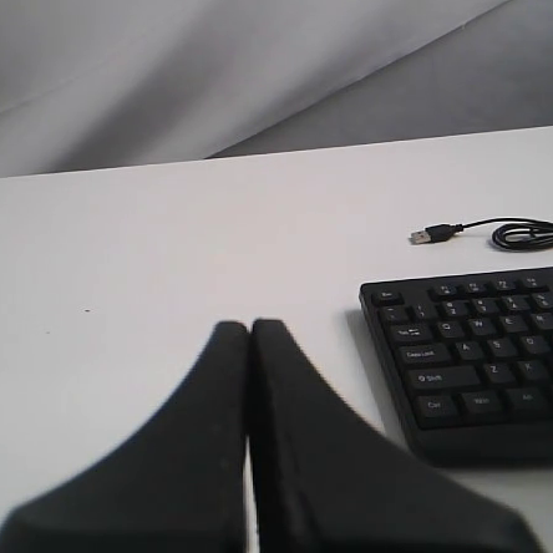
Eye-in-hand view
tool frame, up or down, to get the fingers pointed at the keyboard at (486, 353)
down
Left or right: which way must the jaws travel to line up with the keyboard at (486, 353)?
right
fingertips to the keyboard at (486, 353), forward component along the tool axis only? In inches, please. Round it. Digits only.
8
